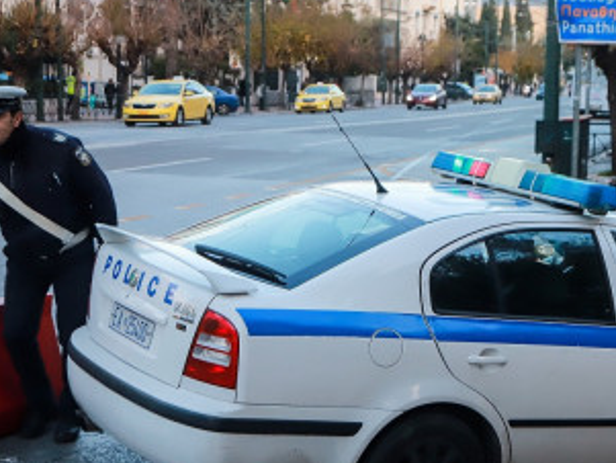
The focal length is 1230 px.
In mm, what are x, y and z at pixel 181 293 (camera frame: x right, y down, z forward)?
(-485, 239, 4734)

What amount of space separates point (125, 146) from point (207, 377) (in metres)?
25.0

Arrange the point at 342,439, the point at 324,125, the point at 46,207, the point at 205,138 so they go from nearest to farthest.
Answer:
the point at 342,439 → the point at 46,207 → the point at 205,138 → the point at 324,125

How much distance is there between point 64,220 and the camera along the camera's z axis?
19.8ft

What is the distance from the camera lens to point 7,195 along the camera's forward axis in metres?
5.97

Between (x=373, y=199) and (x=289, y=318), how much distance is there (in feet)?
3.35

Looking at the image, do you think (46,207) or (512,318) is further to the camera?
(46,207)

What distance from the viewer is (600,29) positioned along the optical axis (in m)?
15.4

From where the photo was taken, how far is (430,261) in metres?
4.78

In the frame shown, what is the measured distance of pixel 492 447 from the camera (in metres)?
4.81

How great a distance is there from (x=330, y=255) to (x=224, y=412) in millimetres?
801

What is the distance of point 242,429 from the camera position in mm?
4436

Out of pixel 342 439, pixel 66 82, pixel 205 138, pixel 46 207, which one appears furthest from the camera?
pixel 66 82

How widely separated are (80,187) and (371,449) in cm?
224

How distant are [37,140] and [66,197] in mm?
310

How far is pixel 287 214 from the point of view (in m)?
5.46

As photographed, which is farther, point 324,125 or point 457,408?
point 324,125

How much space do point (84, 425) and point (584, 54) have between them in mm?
24144

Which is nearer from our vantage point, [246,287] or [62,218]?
[246,287]

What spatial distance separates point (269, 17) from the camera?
3137 inches

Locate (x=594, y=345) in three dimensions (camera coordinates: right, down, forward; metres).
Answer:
(1.16, 0.46, 4.95)

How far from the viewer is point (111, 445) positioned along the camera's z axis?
6.20 meters

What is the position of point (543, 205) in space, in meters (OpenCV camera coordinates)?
(1.03, -0.11, 5.33)
